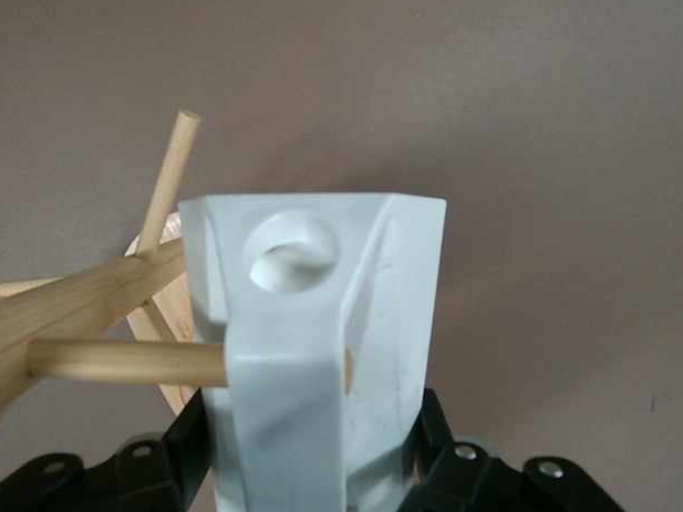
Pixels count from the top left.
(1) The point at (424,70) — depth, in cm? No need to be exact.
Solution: 37 centimeters or so.
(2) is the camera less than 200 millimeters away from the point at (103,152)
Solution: No
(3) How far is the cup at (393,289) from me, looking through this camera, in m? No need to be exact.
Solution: About 0.11 meters.
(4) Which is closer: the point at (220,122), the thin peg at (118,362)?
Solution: The thin peg at (118,362) is nearer the lens.
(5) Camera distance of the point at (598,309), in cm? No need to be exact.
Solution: Maybe 43 centimeters.
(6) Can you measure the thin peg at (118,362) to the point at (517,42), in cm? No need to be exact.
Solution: About 42 centimeters.
